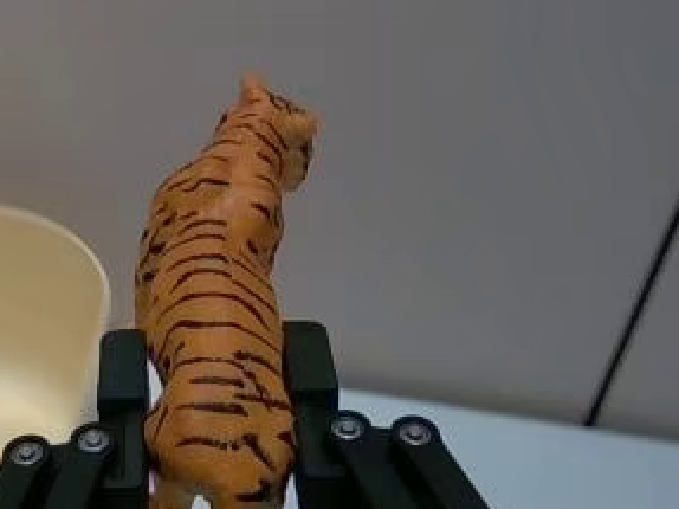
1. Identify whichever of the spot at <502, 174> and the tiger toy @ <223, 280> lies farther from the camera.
The spot at <502, 174>
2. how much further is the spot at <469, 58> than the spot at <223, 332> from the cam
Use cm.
19.0 cm
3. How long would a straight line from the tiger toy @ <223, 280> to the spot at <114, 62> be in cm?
20.7 cm
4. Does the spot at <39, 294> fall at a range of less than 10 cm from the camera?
Nope
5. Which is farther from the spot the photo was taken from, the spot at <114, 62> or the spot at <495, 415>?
The spot at <495, 415>
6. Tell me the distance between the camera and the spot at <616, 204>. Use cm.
38.6 cm
